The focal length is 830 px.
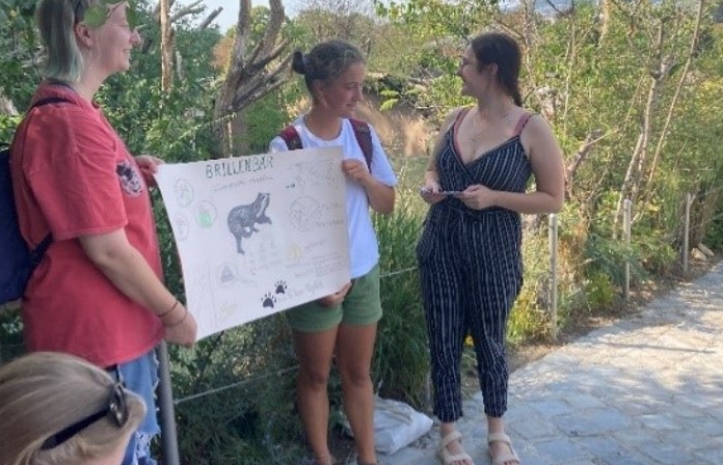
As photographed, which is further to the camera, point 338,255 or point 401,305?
point 401,305

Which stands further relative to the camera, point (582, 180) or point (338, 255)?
point (582, 180)

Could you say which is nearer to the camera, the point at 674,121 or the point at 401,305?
the point at 401,305

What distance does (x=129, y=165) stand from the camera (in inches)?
91.1

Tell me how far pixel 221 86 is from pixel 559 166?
4.68 m

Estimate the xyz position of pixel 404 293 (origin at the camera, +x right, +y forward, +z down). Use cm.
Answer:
(23, 435, 32)

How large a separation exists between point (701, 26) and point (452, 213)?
5.29 m

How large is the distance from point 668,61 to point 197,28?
20.3 feet

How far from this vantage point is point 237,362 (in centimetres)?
368

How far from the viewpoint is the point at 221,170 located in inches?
115

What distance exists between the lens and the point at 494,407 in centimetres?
382

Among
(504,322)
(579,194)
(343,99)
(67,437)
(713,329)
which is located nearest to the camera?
(67,437)

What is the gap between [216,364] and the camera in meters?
3.59

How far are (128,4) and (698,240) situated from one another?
762 cm

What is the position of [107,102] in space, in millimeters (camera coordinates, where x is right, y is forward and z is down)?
(-1166, 3787, -598)

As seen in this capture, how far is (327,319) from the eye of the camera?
3238 millimetres

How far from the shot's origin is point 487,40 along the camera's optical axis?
348 centimetres

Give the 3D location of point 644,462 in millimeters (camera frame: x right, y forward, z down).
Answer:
(1324, 3904, 1076)

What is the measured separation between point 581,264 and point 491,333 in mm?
3251

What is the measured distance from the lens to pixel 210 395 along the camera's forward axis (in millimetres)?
3522

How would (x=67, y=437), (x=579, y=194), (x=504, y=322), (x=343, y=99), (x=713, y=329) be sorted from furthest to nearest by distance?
1. (x=579, y=194)
2. (x=713, y=329)
3. (x=504, y=322)
4. (x=343, y=99)
5. (x=67, y=437)

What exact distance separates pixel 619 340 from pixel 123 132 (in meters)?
3.90

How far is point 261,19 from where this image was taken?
15.4 m
